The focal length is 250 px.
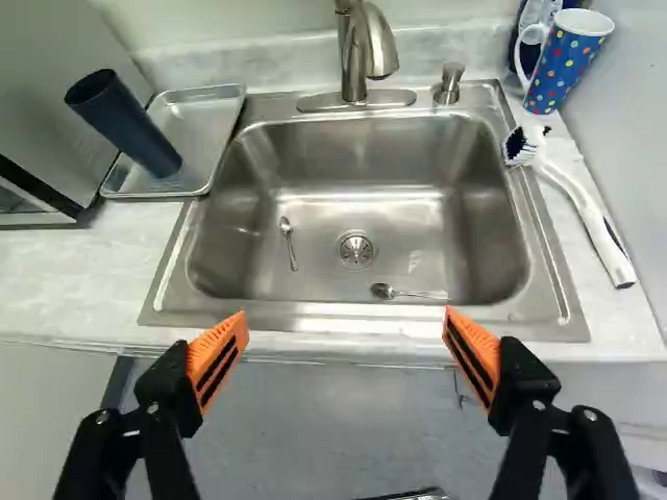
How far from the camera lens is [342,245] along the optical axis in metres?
0.66

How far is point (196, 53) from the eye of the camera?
0.55m

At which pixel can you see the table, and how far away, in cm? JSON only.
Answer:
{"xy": [95, 267], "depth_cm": 43.4}

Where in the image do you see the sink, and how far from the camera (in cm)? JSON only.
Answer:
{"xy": [361, 197], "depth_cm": 68.5}

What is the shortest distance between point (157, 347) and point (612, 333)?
24.58 inches

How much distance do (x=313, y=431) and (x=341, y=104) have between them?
45.98 inches

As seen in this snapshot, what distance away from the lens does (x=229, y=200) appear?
52.6cm

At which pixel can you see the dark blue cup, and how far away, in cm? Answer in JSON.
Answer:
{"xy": [124, 122], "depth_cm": 39.8}

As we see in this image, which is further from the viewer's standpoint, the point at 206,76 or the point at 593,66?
the point at 206,76

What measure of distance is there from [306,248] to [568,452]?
59.6 centimetres

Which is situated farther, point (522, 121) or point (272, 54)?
point (272, 54)

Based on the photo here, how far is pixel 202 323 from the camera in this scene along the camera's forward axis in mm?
372

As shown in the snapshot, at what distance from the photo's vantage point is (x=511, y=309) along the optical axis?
337 mm

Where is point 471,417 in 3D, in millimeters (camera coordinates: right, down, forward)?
(529, 644, 1023)

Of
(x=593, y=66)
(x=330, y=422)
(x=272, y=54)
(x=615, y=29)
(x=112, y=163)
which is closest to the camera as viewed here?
(x=615, y=29)

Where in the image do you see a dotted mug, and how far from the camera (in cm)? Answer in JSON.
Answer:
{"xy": [565, 64], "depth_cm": 39.4}

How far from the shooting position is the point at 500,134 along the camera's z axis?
1.546 feet

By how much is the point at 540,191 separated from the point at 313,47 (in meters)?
0.53

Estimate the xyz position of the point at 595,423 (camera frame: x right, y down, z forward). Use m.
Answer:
(0.099, 0.064, 0.095)

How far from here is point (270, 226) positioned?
664 millimetres

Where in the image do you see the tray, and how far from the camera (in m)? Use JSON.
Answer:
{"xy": [216, 109], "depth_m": 0.587}

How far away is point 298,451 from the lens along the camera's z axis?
101.2 cm

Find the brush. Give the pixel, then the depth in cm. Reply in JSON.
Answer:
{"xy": [584, 207], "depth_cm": 37.0}
